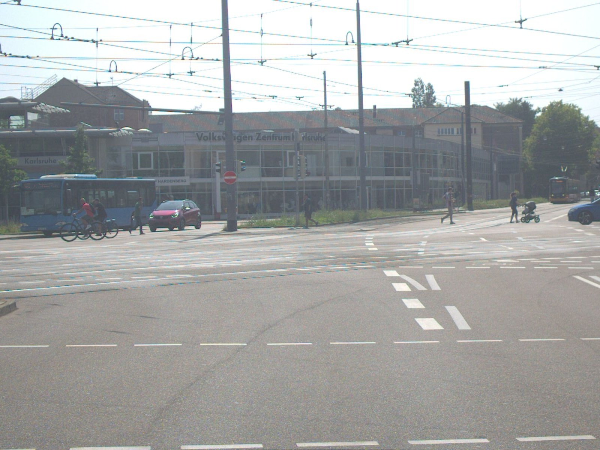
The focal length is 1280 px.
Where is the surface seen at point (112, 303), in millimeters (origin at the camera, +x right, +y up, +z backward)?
(-2768, -1156, -19040)

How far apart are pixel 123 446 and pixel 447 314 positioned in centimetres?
990

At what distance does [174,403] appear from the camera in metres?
9.76

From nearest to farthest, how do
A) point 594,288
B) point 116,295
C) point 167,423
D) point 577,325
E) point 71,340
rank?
point 167,423, point 71,340, point 577,325, point 116,295, point 594,288

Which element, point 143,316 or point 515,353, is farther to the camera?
point 143,316

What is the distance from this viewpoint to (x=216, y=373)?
11599mm

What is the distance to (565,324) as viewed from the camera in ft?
52.8

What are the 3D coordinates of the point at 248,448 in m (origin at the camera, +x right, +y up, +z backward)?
(-0.32, -1.38, -7.99)

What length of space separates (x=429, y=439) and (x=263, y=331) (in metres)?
7.21

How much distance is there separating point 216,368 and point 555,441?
4322 millimetres

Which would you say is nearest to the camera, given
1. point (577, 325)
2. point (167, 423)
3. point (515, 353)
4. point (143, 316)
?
point (167, 423)

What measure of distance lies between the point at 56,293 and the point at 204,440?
43.3 feet

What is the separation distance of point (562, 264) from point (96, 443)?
2014 cm

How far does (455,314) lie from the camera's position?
17343mm

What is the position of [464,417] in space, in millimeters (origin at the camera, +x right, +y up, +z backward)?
(1156, -1343, -9027)

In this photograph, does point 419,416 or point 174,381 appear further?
point 174,381

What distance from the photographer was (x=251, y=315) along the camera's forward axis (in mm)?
17170

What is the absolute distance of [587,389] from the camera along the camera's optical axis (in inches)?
409

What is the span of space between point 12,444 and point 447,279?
15964 millimetres

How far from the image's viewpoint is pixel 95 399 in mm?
9882

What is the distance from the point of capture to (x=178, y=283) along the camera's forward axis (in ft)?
74.3

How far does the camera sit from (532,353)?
13164 mm

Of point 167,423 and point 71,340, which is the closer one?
point 167,423
